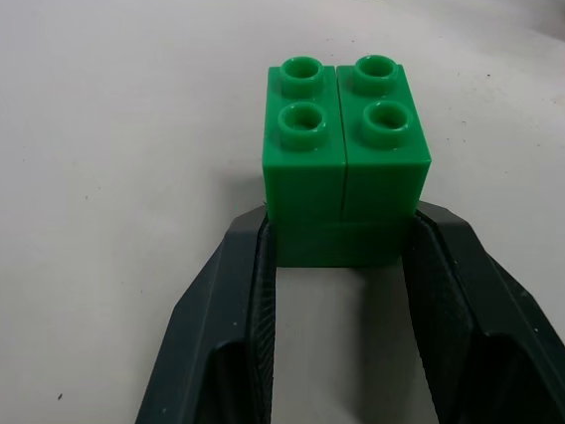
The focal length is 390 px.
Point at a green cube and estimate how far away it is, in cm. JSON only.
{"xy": [340, 159], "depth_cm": 7.7}
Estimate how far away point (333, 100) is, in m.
0.09
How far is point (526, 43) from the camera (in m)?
0.17
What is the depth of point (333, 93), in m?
0.09
